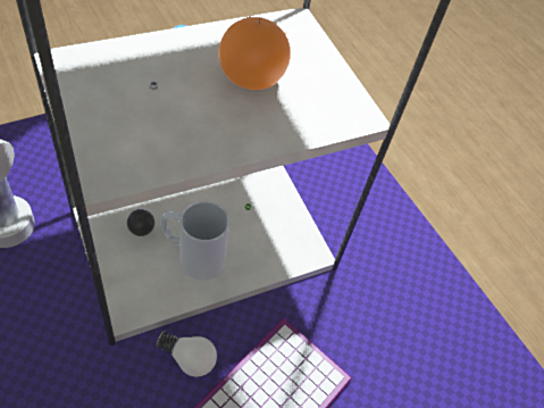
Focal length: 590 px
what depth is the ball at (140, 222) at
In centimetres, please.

88.8 centimetres.

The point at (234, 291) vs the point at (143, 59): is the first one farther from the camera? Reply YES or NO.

YES.

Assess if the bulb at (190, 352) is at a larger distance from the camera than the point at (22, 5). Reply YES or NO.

YES.

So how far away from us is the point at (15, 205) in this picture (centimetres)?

87.7 centimetres.

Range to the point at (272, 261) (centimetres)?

92.2 centimetres.

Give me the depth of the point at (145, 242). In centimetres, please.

91.4 centimetres.

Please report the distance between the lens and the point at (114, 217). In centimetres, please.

93.4 centimetres.

